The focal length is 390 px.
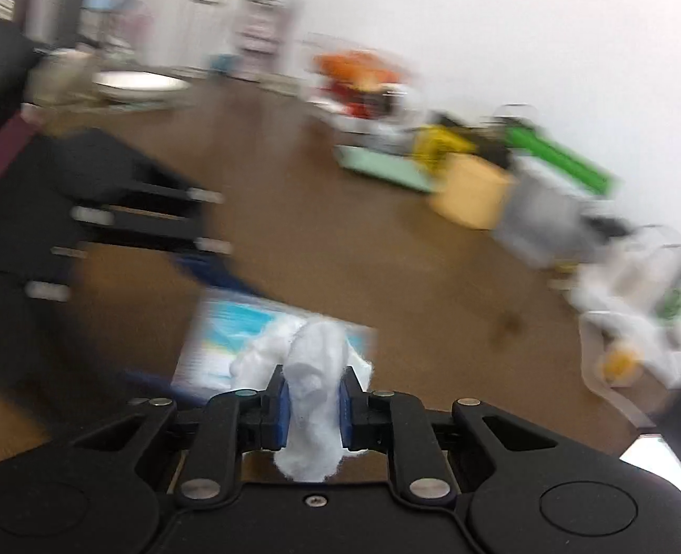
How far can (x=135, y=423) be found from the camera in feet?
0.250

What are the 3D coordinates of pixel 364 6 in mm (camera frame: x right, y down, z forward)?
(67, -623, 743)

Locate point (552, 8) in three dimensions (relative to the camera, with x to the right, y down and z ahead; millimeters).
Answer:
(376, -461, 481)

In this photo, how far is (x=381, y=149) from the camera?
0.684 meters

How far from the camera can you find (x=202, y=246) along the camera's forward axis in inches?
6.93

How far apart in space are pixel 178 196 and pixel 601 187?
448 millimetres

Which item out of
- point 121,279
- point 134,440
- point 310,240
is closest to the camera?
point 134,440

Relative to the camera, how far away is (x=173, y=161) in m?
0.396

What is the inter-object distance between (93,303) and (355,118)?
644 millimetres

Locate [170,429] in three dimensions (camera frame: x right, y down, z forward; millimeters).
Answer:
(-39, 36, 80)

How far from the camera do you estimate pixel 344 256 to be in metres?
0.338

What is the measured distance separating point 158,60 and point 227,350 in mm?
1995

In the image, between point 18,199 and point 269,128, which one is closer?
point 18,199

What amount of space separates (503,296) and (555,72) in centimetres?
44.1

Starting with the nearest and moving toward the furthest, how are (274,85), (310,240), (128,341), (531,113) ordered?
(128,341)
(310,240)
(531,113)
(274,85)

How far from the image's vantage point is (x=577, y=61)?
48.9 cm

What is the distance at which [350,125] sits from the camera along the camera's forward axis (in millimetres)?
731

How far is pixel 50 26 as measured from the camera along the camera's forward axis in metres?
1.874

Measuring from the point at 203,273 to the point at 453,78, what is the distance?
26.54 inches

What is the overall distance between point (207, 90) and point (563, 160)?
27.50 inches

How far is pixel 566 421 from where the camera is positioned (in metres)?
0.247

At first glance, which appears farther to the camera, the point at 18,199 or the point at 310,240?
the point at 310,240
